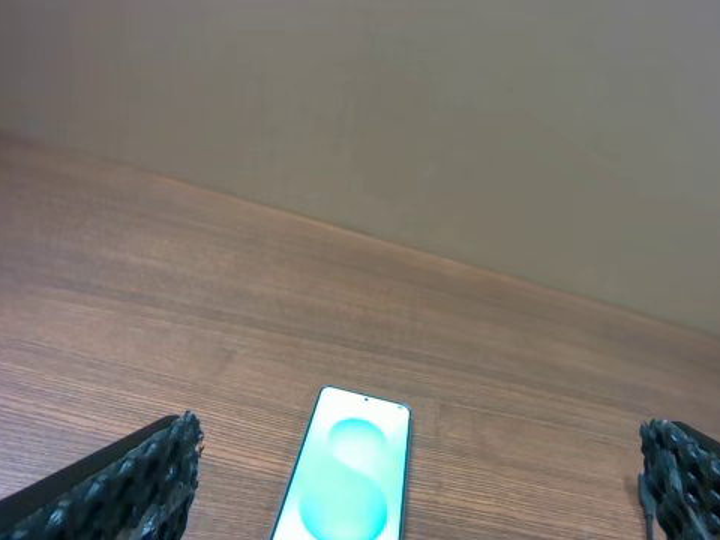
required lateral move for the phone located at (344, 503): left
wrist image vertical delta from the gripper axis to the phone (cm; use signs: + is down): 17
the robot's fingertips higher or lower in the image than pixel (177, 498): higher
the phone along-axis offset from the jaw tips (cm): 12
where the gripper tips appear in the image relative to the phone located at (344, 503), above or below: above
